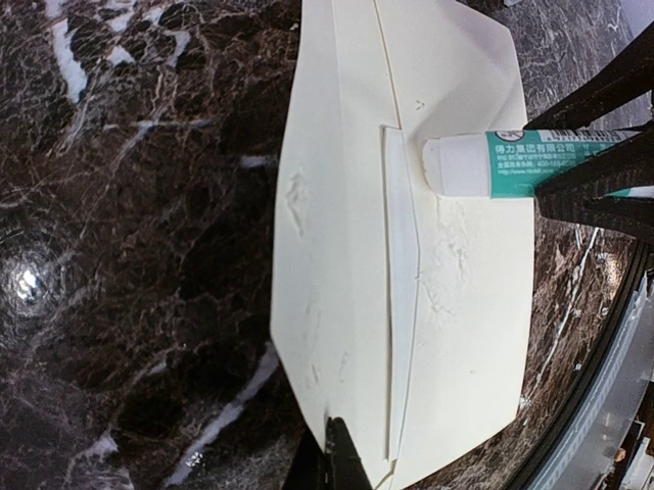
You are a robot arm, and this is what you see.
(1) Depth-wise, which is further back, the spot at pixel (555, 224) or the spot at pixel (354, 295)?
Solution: It would be the spot at pixel (555, 224).
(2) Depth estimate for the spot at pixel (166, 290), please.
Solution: It's about 0.085 m away.
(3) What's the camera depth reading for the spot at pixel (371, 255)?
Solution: It's about 0.110 m away.
